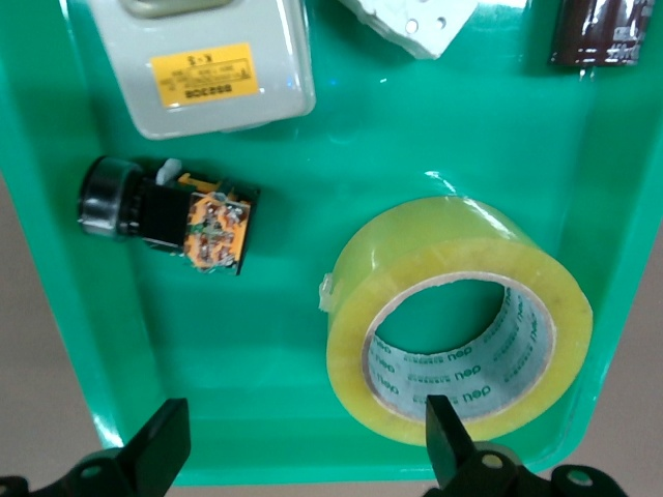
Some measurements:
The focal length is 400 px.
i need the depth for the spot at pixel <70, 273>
17.0cm.

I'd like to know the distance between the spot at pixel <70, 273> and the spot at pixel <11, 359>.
10.4cm.

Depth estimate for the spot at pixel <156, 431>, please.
12.4cm.

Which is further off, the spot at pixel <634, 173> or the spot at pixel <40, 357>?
The spot at pixel <40, 357>.

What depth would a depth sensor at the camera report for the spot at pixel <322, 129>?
17.4cm.

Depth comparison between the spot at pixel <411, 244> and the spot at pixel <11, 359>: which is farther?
The spot at pixel <11, 359>.

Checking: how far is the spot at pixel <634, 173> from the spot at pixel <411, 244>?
9.7cm.

